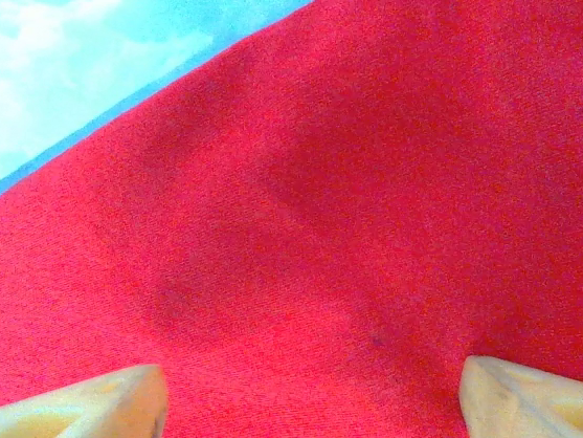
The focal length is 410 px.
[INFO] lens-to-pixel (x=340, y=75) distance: 9cm
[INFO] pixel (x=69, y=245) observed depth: 11cm
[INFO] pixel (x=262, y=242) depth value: 10cm
